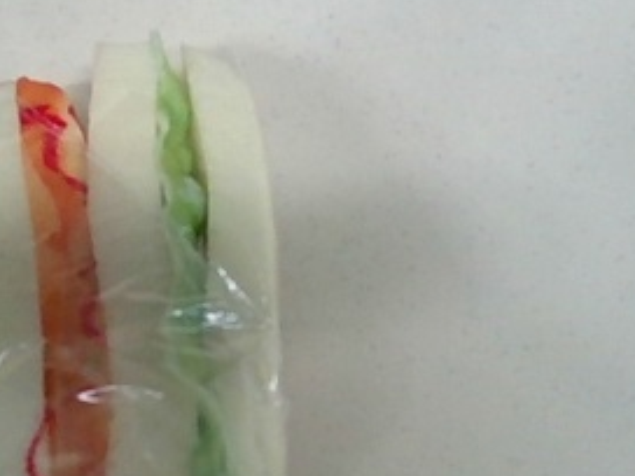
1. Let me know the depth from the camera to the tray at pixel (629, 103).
Its depth is about 0.196 m.
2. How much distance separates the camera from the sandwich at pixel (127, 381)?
About 0.135 m.
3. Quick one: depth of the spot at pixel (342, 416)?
It's 0.206 m away.
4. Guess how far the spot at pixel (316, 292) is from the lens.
The camera is 0.200 m from the spot at pixel (316, 292).
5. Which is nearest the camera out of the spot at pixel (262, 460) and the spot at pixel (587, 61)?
The spot at pixel (262, 460).
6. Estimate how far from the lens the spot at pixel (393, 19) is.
That's 0.189 m.
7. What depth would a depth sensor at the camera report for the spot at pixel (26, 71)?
I'd say 0.185 m.
